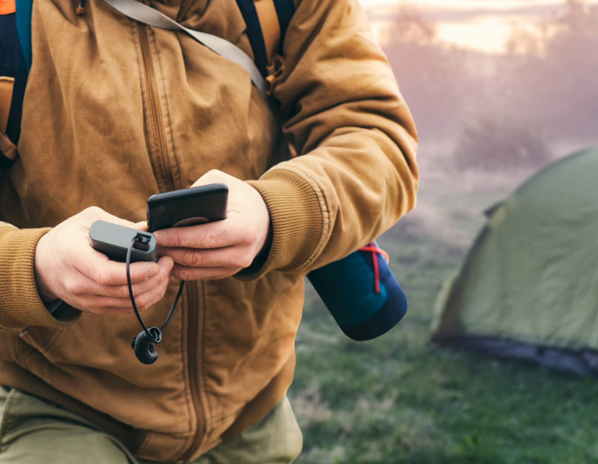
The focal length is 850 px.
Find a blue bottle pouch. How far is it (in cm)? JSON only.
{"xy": [361, 293], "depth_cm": 108.4}
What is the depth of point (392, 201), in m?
1.044
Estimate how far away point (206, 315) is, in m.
1.033
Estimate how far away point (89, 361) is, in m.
1.001
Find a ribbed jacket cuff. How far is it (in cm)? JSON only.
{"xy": [289, 222], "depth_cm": 91.7}
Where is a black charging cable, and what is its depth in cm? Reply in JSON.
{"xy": [152, 331], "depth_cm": 86.2}
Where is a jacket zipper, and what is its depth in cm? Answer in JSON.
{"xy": [191, 289], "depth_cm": 102.2}
